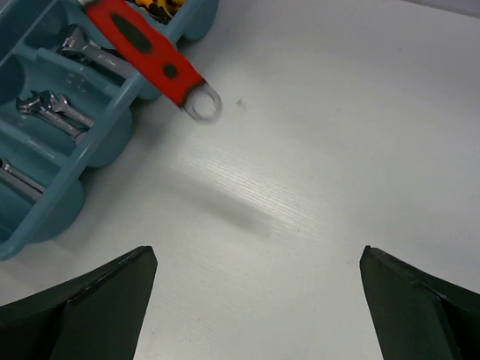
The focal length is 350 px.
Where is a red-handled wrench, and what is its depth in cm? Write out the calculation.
Location: (140, 45)
Edge pixels: (137, 68), (165, 37)
Span in pixels = sqrt((165 - 137)^2 + (68 - 37)^2) = 42 px
Physical span ≈ 3.5 cm
Depth = focal length * physical span / span in pixels = 350 * 3.5 / 42 = 29.2 cm
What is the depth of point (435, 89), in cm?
46.2
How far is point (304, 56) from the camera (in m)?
0.513
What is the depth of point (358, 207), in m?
0.428
